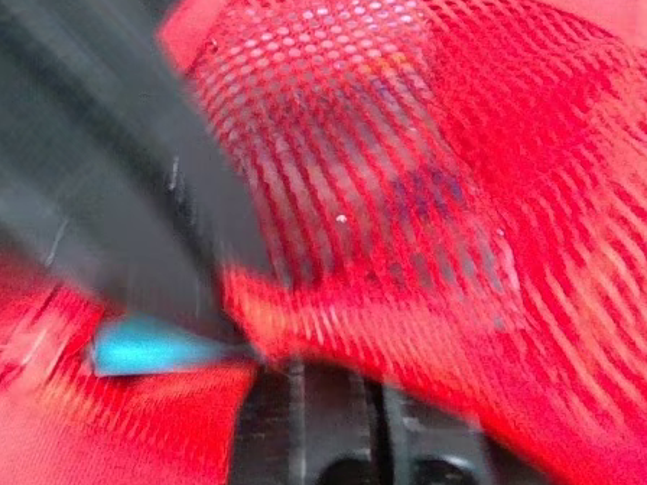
How far away from the viewer does the spot at (493, 224) sit? Measure in cm.
=> Around 8.8 cm.
Find the real distance, not the image one, between the spot at (351, 204) and the spot at (493, 224). Measure in cm.
=> 2.3 cm
Is the spot at (461, 97) nearer the camera than the spot at (329, 351) is?
=> No.
the depth at the spot at (646, 228)? Measure in cm.
=> It's 8.6 cm away.
Give me the depth of the spot at (324, 117). Measure in cm.
=> The depth is 11.6 cm.
